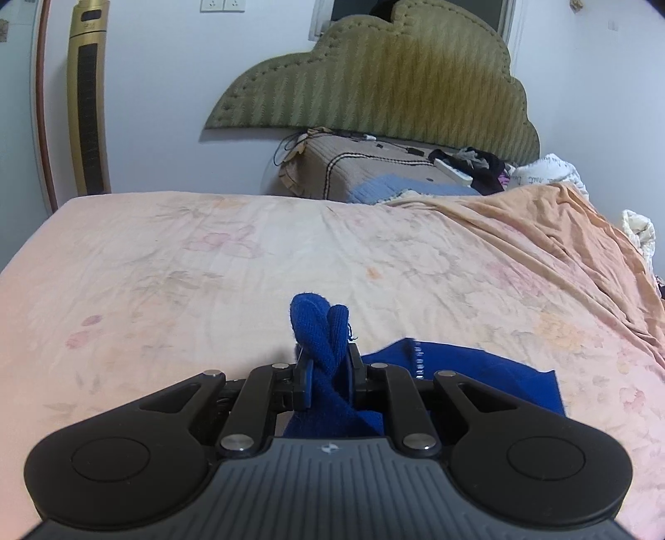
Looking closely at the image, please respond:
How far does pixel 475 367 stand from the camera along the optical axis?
0.963 ft

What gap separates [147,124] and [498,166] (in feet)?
4.407

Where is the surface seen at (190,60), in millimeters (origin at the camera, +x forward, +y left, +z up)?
(857, 510, 793)

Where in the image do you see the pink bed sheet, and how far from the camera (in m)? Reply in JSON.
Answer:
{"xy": [166, 258], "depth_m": 0.355}

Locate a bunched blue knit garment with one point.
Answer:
(320, 328)

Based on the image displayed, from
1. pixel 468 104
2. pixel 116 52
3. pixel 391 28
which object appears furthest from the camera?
pixel 468 104

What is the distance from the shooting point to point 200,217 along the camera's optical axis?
44.6 cm

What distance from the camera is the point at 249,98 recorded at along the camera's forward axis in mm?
1013

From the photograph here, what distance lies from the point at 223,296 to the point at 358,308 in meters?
0.149

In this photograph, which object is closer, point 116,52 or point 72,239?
point 72,239

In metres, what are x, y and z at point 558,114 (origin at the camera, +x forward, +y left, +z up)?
(1.539, -1.647, 1.151)

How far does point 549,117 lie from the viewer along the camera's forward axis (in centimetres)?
153.8

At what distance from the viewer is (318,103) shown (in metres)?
1.116

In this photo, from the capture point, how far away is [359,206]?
56.9 centimetres

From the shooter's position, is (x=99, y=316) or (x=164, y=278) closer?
(x=99, y=316)

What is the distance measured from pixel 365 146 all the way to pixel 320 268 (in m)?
0.865

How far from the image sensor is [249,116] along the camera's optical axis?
105.7cm

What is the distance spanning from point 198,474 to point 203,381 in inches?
1.69

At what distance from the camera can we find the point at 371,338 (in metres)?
0.313
